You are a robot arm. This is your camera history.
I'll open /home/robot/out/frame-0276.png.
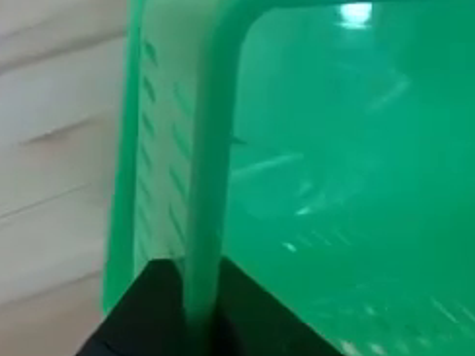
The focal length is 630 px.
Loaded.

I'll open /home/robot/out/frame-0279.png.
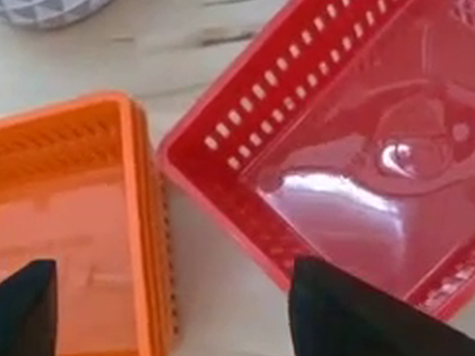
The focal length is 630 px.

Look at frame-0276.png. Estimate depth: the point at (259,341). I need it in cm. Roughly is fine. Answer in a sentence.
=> The point at (259,341) has a depth from the camera of 7 cm.
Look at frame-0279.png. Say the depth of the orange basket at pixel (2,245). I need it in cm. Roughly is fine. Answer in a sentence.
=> From the look of it, the orange basket at pixel (2,245) is 33 cm from the camera.
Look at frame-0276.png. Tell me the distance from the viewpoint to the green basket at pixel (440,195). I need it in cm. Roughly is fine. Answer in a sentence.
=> In camera coordinates, the green basket at pixel (440,195) has a depth of 19 cm.
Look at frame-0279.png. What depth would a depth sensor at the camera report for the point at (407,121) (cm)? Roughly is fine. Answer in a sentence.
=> From the lens, the point at (407,121) is about 30 cm away.
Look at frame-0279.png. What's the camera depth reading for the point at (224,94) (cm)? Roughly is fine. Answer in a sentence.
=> The point at (224,94) is at a depth of 26 cm.
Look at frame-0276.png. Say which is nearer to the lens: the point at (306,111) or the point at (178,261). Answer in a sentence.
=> Of the point at (306,111) and the point at (178,261), nearest the camera position is the point at (178,261).
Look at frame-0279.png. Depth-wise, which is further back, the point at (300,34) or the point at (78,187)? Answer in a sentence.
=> Of the point at (300,34) and the point at (78,187), the one with the larger depth is the point at (78,187).
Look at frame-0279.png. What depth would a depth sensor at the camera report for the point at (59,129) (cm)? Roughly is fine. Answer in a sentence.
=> The range from the camera to the point at (59,129) is 27 cm.
